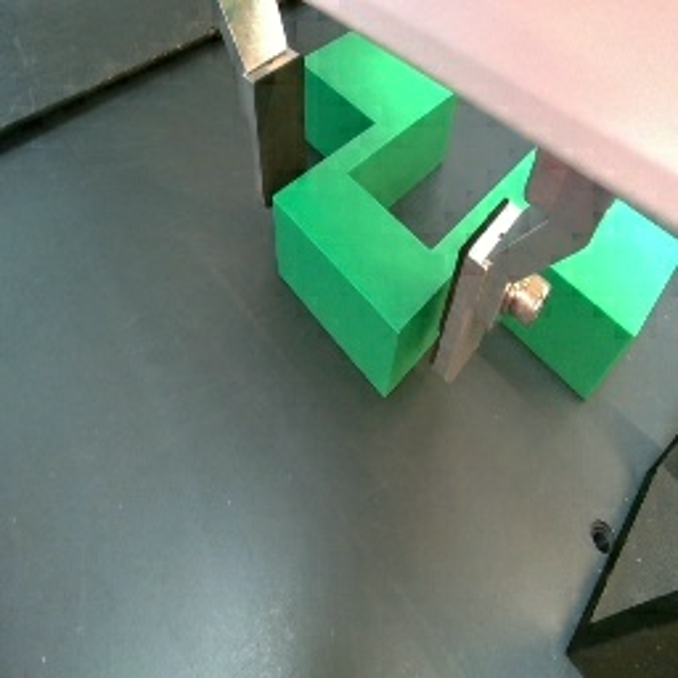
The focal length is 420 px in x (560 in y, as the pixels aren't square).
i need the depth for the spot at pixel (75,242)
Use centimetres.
17.6 cm.

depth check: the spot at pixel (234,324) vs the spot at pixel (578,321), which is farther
The spot at pixel (234,324).

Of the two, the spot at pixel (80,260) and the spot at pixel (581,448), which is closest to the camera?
The spot at pixel (581,448).

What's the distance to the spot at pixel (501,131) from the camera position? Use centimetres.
22.5 cm.

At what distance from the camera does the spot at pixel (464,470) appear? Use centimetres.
13.7 cm.

